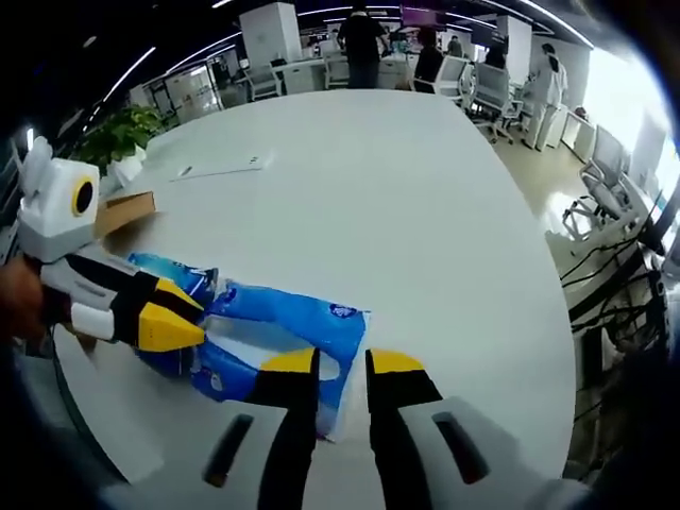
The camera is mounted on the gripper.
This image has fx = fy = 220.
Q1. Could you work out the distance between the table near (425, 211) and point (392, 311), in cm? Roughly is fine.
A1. Estimated: 14 centimetres.

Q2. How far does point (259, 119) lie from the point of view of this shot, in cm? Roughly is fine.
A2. 58 centimetres, roughly.

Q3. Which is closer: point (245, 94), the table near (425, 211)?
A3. That would be the table near (425, 211).

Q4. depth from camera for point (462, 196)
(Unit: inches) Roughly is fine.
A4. Somewhere near 11 inches.

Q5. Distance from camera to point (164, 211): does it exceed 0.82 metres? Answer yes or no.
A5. No.

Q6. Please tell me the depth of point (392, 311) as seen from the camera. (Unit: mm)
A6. About 188 millimetres from the camera.

